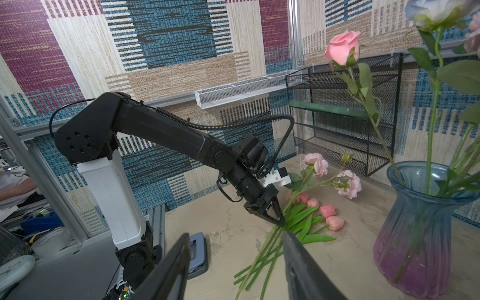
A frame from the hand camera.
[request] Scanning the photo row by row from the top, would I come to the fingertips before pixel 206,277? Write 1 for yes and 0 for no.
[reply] 1
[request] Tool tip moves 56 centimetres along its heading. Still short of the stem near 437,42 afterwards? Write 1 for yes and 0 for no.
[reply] 0
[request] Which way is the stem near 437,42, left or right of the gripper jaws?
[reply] right
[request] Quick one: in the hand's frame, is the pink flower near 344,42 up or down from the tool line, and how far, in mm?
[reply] 112 up
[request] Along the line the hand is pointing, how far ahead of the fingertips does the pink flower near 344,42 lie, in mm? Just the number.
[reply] 284
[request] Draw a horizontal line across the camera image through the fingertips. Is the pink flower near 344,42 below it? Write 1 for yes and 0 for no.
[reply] 0
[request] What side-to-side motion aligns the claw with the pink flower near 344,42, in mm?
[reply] 186 right
